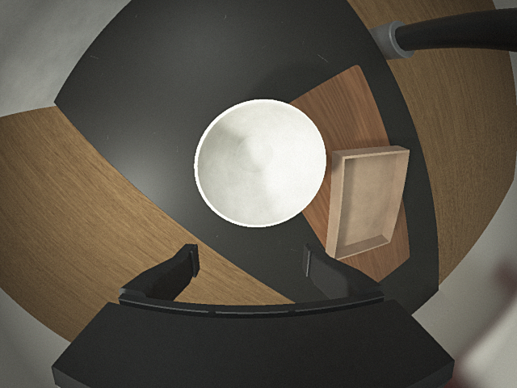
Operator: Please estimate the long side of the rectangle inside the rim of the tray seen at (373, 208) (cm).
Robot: 25.0
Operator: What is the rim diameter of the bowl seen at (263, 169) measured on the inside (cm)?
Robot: 18.7
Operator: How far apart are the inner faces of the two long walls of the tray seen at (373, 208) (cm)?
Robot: 17.8
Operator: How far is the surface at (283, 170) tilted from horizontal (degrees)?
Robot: 44
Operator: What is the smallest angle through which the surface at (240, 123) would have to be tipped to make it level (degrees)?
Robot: 49
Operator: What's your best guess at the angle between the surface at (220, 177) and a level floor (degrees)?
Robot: 49
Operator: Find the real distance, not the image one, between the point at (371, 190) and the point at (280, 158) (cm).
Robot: 24.6
